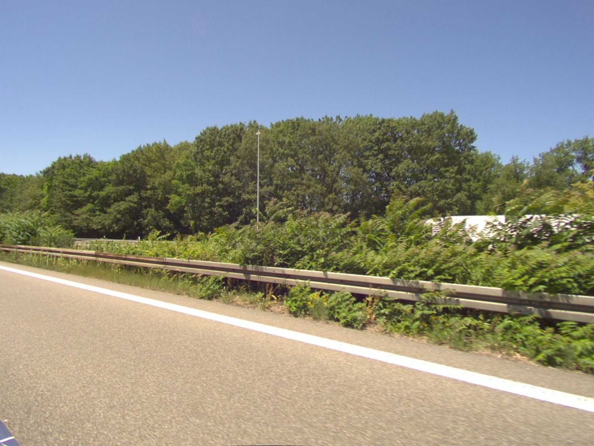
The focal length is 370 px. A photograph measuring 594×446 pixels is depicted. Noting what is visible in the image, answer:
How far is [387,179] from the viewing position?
6142 cm

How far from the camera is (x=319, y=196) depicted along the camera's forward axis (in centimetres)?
5827

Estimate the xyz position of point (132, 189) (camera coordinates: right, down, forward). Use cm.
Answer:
(-3155, -626, 6889)

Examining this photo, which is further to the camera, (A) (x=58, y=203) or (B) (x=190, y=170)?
(A) (x=58, y=203)

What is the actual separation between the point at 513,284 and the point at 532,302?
0.93 ft

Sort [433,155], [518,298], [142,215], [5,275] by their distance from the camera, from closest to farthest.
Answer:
1. [518,298]
2. [5,275]
3. [433,155]
4. [142,215]

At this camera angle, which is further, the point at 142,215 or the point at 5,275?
the point at 142,215

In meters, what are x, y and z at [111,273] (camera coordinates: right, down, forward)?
(-5.42, 1.44, 10.45)

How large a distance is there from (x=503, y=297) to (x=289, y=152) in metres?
57.0

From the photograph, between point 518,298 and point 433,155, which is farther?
point 433,155

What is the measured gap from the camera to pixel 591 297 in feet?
14.5

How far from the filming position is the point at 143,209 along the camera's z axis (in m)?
73.9

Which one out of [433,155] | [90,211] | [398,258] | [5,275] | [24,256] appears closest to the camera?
[398,258]

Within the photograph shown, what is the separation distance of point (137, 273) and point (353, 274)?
7.33 metres

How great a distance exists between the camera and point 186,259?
29.4ft

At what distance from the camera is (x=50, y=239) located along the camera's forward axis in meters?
16.2

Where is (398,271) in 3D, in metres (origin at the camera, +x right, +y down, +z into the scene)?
(1.60, 0.74, 5.99)

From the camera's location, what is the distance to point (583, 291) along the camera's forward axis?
4734mm

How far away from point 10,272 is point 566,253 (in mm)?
15157

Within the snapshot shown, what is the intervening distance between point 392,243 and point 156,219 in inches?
2682

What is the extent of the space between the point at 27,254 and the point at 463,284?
18.3 m

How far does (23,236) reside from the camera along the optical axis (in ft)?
57.8

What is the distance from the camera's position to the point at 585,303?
14.6ft
